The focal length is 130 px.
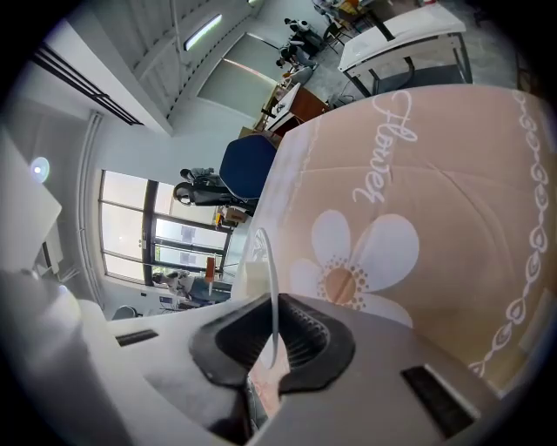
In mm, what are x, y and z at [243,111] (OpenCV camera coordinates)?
(-921, -2996, 2717)

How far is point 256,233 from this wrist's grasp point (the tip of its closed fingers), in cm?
27.1

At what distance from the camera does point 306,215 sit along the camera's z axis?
0.207 meters

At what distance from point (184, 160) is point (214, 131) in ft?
3.324

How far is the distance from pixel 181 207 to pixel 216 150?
5.845ft

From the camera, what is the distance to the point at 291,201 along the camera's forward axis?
254 mm

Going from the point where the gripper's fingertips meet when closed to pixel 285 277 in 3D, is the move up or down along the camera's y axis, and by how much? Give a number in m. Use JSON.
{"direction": "down", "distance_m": 0.033}

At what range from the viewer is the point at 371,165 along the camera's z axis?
0.410 ft

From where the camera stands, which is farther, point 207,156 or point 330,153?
point 207,156

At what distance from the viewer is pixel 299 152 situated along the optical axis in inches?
10.30

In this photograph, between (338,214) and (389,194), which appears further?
(338,214)

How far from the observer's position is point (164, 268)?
320.7 centimetres

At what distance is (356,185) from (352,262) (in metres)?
0.088

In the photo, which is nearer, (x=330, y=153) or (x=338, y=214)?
(x=338, y=214)

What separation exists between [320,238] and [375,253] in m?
0.074

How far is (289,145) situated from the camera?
1.020 ft

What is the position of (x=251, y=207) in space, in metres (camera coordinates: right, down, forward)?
(-0.259, -0.182, 1.210)

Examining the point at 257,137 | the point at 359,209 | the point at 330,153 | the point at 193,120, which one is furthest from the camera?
the point at 193,120

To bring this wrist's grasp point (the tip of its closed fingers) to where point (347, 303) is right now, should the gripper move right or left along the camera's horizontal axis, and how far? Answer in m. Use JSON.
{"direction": "right", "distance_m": 0.080}

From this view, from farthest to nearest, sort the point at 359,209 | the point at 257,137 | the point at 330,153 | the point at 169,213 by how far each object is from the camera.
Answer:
the point at 169,213 > the point at 257,137 > the point at 330,153 > the point at 359,209

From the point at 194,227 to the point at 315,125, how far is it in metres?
3.970

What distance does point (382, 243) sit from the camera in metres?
0.104

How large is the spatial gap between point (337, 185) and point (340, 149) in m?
0.059

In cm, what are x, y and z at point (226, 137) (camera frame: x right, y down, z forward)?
(-128.9, -223.4, 277.2)

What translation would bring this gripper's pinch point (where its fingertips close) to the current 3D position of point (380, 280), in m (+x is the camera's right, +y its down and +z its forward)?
(0.100, -0.004, -0.009)

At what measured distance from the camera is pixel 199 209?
333.1 centimetres

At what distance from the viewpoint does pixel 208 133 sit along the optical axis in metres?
2.570
